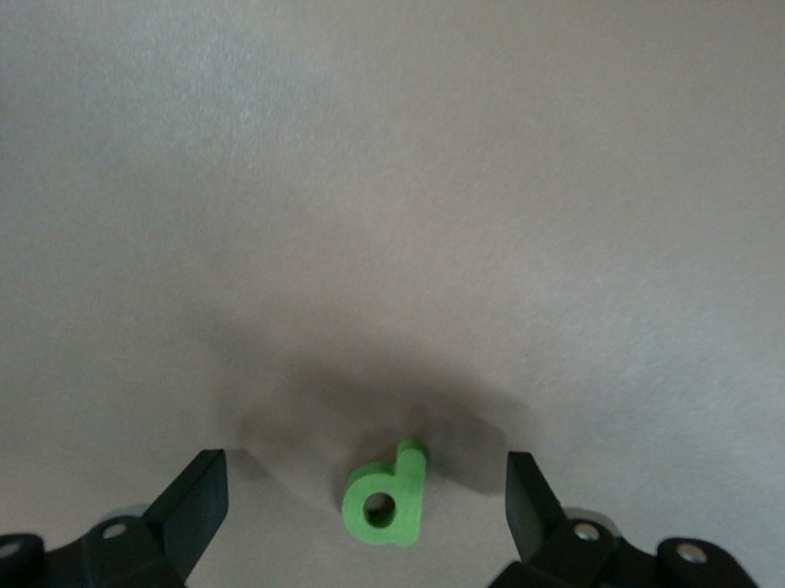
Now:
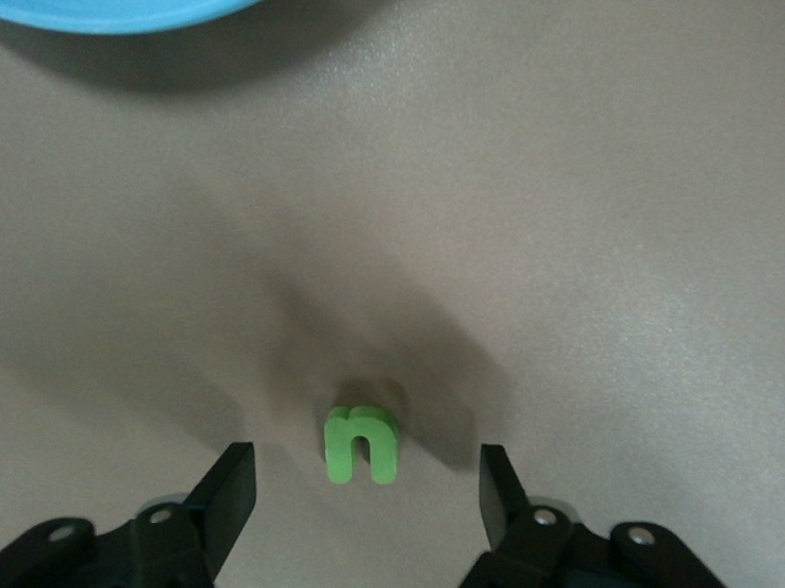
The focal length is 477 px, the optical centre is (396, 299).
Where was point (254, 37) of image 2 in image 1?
out of view
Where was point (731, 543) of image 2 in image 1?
out of view
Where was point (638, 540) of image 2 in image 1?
on the gripper
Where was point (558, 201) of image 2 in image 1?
[38, 388]
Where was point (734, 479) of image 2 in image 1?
out of view
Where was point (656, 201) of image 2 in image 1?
[125, 368]
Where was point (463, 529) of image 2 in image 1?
out of view
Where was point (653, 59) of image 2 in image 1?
[71, 248]
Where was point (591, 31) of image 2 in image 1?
[7, 237]
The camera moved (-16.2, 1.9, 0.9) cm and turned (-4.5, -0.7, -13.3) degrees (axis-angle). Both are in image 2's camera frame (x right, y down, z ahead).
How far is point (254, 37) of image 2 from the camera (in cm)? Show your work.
Match in image 1: out of view, so can't triangulate
Estimated depth ~ 13.6 cm
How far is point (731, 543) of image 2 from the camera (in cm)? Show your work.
Match in image 1: out of view, so can't triangulate
Estimated depth ~ 16.2 cm
